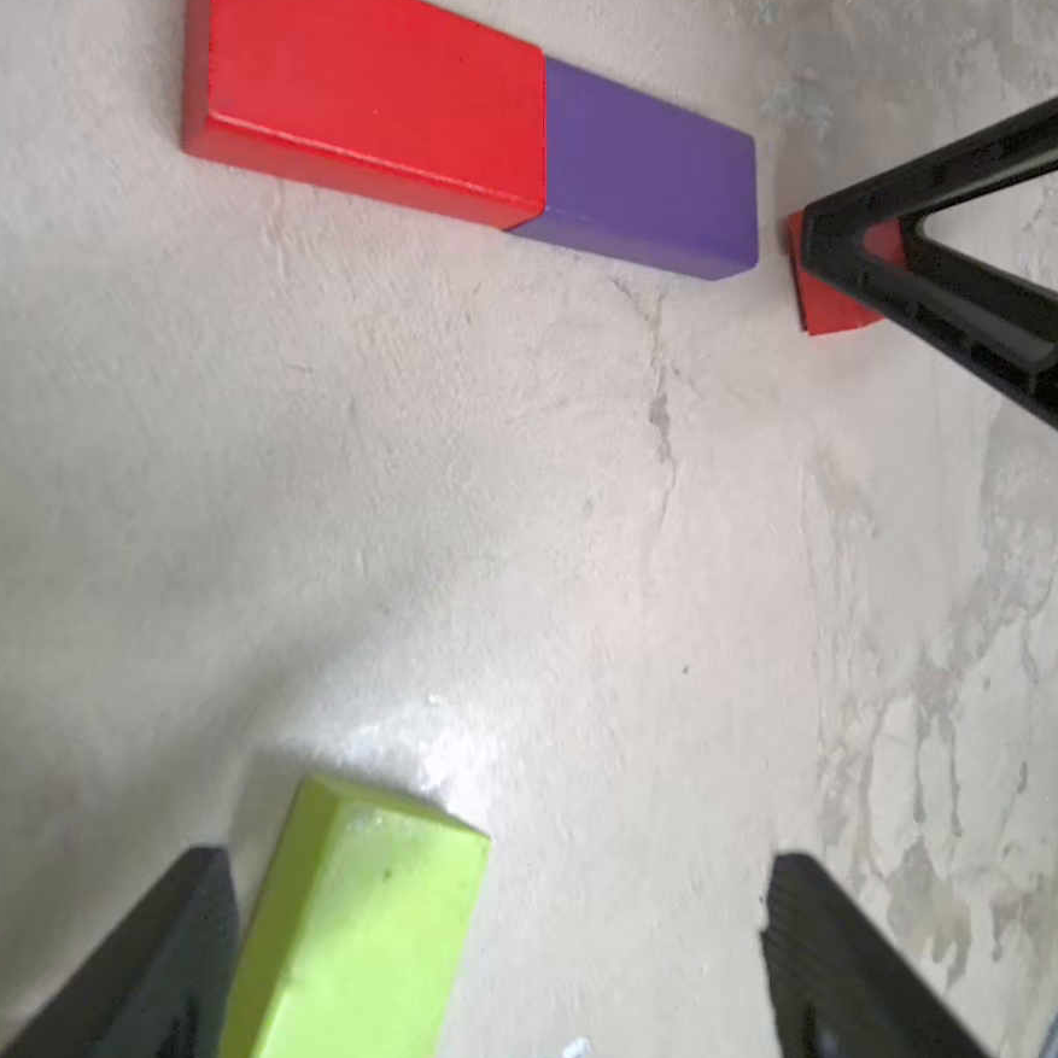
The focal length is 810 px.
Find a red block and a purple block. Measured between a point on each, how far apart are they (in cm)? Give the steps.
Red block: at (357, 91), depth ≈ 12.4 cm
Purple block: at (647, 171), depth ≈ 16.2 cm
Gap across the image ≈ 5.1 cm
Depth gap = 16.2 − 12.4 = 3.8 cm
Straight-line distance = √(gap across the image² + depth gap²) = √(5.1² + 3.8²) = 6.4 cm
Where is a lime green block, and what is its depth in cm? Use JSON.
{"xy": [373, 881], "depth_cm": 11.9}
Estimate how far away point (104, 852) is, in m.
0.11
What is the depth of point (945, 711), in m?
0.24
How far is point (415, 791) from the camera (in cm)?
13.7
